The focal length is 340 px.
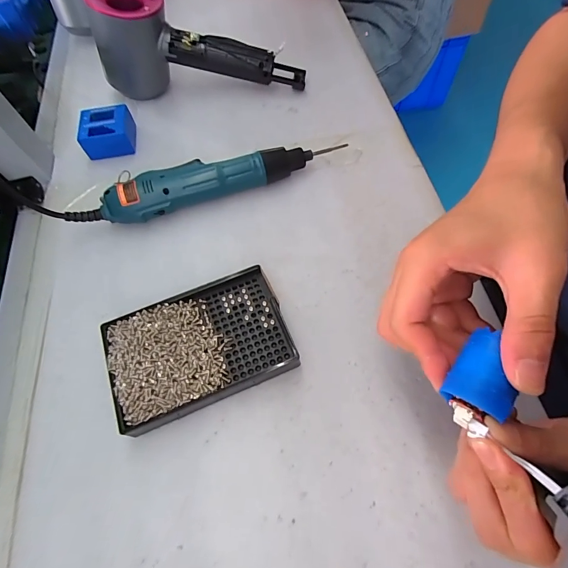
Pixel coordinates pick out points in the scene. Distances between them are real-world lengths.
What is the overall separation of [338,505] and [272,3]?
66.6 centimetres

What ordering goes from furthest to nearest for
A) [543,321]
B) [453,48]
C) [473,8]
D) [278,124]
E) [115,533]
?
[453,48]
[473,8]
[278,124]
[115,533]
[543,321]

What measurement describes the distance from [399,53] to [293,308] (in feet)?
1.927

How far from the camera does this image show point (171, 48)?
0.379 meters

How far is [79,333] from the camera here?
296 millimetres

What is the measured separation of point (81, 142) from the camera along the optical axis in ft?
1.199

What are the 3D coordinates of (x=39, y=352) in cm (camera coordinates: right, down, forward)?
(-21.0, 5.9, 29.3)

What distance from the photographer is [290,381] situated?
271 millimetres

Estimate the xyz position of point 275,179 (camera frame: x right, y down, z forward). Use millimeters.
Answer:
(-9, -108, 352)

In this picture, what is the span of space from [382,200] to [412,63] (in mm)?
469

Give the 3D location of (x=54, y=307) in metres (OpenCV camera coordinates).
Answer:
(-0.205, 0.021, 0.305)

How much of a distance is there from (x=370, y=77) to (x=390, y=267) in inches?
10.82

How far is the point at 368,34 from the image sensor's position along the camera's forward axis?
1.965 ft

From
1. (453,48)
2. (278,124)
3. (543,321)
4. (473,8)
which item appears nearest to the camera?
(543,321)

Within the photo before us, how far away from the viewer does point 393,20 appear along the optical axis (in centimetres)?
61.4

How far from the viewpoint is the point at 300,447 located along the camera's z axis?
249 millimetres

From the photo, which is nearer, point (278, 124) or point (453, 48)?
point (278, 124)

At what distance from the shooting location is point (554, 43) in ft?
0.897

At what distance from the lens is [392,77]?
2.125 feet

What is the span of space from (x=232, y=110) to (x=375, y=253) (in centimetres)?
24.7

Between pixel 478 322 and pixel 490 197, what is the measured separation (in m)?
0.077

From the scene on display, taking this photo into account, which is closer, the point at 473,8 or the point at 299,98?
the point at 299,98
